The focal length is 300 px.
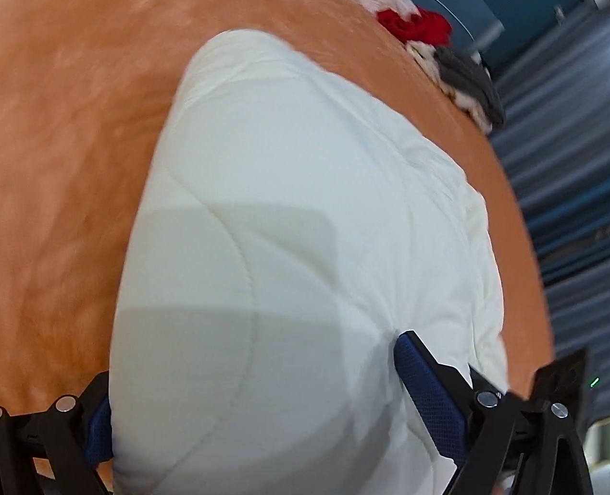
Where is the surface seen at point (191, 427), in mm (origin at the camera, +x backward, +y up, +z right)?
(-68, -51, -31)

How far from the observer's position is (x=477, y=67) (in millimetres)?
929

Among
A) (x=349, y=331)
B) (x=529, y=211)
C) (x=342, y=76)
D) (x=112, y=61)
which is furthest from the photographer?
(x=529, y=211)

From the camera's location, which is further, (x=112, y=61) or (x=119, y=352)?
(x=112, y=61)

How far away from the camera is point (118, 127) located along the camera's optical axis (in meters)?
0.161

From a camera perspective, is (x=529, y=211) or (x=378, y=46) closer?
(x=378, y=46)

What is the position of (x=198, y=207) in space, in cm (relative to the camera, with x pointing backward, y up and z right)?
(-9.5, 1.4, -3.5)

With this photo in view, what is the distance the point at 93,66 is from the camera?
0.533 ft

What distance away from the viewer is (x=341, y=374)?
0.310ft

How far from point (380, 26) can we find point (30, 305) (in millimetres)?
1305

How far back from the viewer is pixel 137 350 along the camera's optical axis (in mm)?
74

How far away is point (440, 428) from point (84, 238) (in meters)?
0.176

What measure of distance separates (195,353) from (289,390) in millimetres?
31

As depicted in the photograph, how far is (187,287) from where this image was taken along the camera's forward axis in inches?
3.29

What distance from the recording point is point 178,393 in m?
0.071

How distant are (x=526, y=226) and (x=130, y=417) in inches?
72.32

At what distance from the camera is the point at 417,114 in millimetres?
559

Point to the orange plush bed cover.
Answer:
(12, 150)

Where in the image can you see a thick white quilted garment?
(301, 174)
